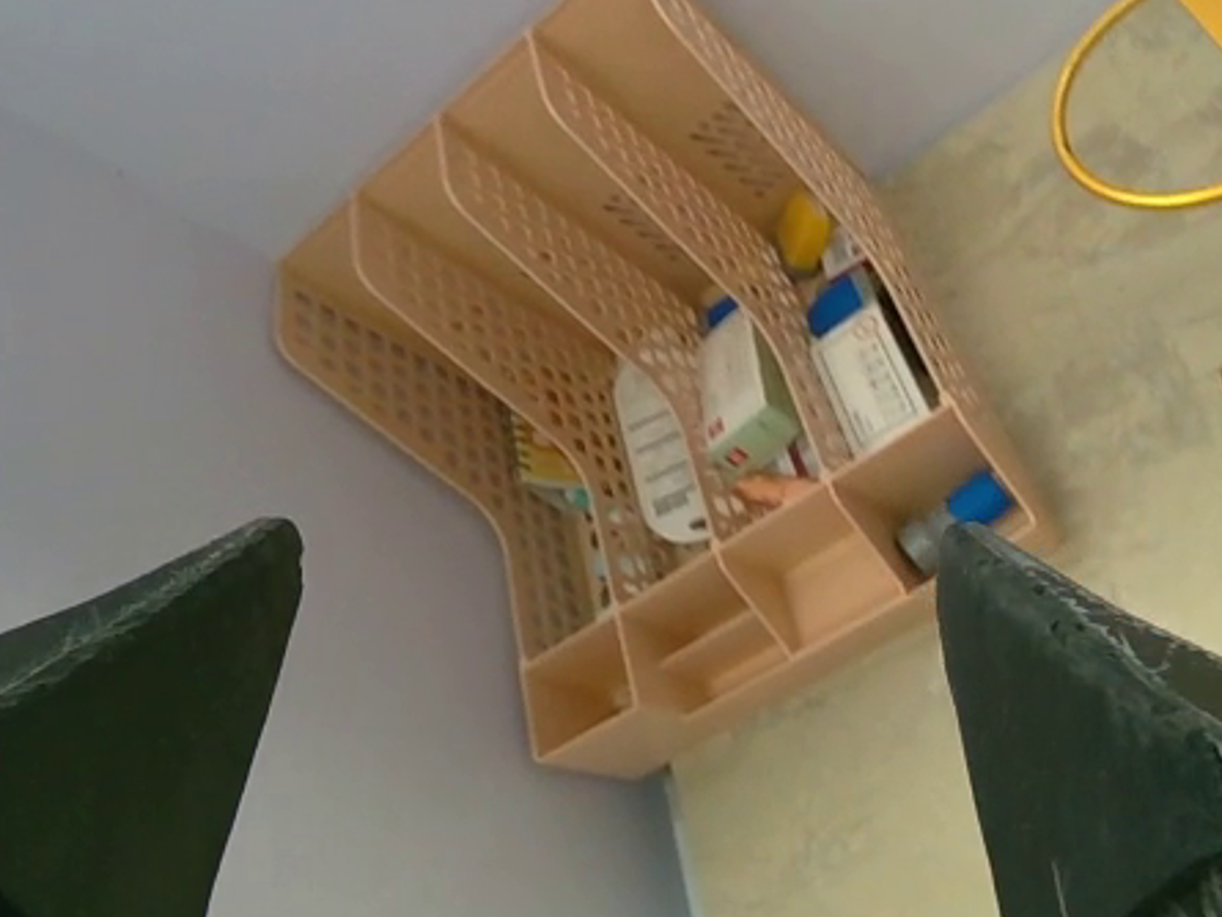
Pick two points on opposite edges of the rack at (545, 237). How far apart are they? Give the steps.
Real span ~ 41.2 cm
Edge pixels: (464, 92), (828, 671)
Span in pixels = sqrt((828 - 464)**2 + (671 - 92)**2) = 684 px
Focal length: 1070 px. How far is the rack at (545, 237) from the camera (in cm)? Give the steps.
Depth = focal length * real span / span in pixels = 1070 * 41.2 / 684 = 64.5 cm
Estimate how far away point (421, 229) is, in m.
0.72
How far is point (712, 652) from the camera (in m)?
0.65
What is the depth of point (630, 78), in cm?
67.2
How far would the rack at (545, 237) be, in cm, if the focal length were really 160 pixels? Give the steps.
Depth = focal length * real span / span in pixels = 160 * 41.2 / 684 = 9.6 cm
